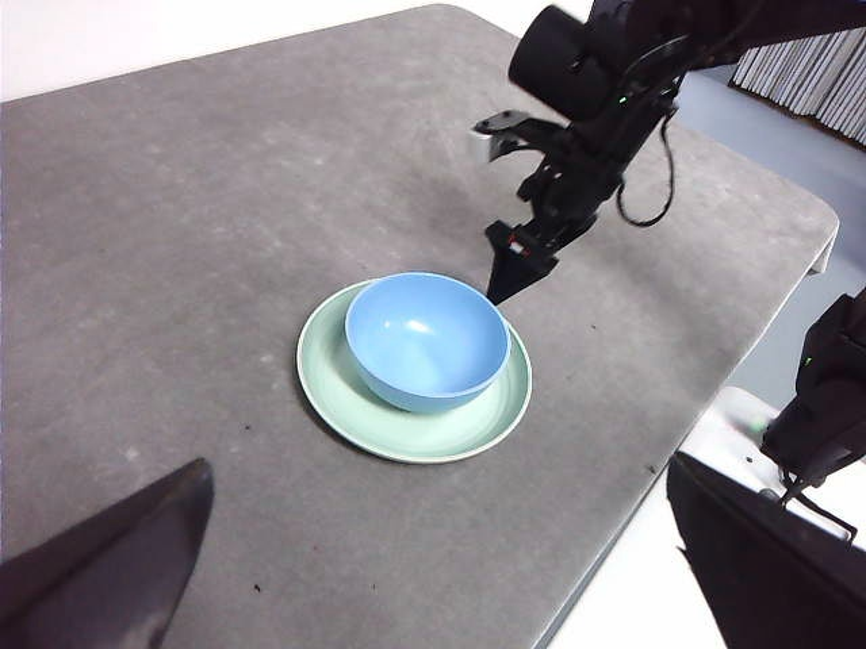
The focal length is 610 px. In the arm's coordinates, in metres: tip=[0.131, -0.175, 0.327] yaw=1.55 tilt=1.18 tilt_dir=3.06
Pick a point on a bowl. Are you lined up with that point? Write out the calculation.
Bowl: at (428, 338)
Going straight down, the gripper lands: below the image
Offset right in the image ≈ 0.028 m
Offset up in the image ≈ 0.327 m
Image right, in the arm's axes = (cos(yaw), sin(yaw)) = (cos(1.55), sin(1.55)) = (0.021, 1.000)
Image up, in the arm's axes = (-sin(yaw), cos(yaw)) = (-1.000, 0.021)
Move = offset right × image right + offset up × image up = 0.028 × (0.021, 1.000) + 0.327 × (-1.000, 0.021) = (-0.326, 0.035) m
Target = tip + move = (0.131, -0.175) + (-0.326, 0.035) = (-0.195, -0.140) m
Distance to move = √((-0.326)² + 0.035²) = 0.328 m
Lined up (within 0.02 m)? 0.328 ≥ 0.02, so no
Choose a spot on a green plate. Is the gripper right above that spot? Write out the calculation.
Green plate: at (395, 433)
Going straight down, the gripper lands: below the image
Offset right in the image ≈ 0.005 m
Offset up in the image ≈ 0.226 m
Image right, in the arm's axes = (cos(yaw), sin(yaw)) = (cos(1.55), sin(1.55)) = (0.021, 1.000)
Image up, in the arm's axes = (-sin(yaw), cos(yaw)) = (-1.000, 0.021)
Move = offset right × image right + offset up × image up = 0.005 × (0.021, 1.000) + 0.226 × (-1.000, 0.021) = (-0.226, 0.010) m
Target = tip + move = (0.131, -0.175) + (-0.226, 0.010) = (-0.095, -0.165) m
Distance to move = √((-0.226)² + 0.010²) = 0.226 m
Lined up (within 0.02 m)? 0.226 ≥ 0.02, so no
